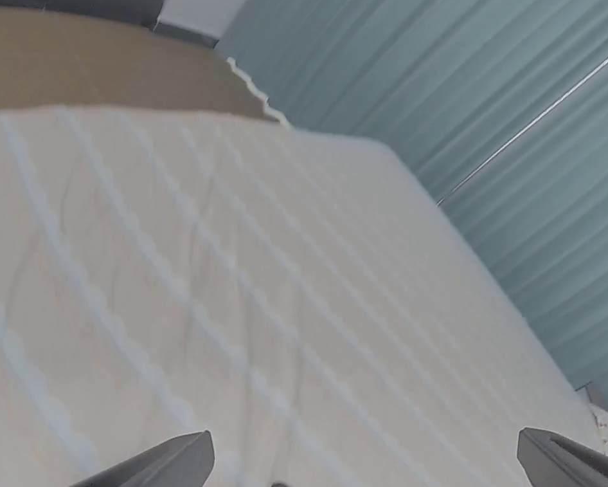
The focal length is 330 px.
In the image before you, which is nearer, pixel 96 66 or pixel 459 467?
pixel 459 467

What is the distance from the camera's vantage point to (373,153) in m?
1.111

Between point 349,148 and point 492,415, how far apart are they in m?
0.801

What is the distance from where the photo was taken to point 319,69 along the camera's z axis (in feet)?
5.533

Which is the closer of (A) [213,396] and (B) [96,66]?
(A) [213,396]

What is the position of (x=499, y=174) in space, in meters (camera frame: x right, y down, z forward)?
(0.876, -0.333, 1.345)

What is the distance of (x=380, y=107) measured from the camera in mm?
1568

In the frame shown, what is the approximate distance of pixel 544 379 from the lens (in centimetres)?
85.6

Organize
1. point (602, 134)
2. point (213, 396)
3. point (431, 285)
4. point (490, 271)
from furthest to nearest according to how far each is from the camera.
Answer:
1. point (490, 271)
2. point (602, 134)
3. point (431, 285)
4. point (213, 396)

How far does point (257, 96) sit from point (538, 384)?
2.001 meters

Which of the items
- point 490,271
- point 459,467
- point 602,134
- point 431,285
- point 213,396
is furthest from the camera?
point 490,271

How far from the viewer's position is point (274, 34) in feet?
5.819

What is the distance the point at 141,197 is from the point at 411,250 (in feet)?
1.943

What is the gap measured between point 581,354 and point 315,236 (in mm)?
1682

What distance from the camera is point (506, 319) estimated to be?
0.943 m

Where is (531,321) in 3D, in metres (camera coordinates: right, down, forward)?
(1.137, 0.383, 1.397)

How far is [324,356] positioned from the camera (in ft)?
1.246

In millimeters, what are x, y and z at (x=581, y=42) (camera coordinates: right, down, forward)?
(1132, -910, 1007)

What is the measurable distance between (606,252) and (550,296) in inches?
13.72

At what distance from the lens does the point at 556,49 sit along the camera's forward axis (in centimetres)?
107.7

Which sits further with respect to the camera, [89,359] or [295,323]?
[295,323]

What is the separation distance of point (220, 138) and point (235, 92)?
143.0 cm

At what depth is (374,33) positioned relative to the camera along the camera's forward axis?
1.490 m
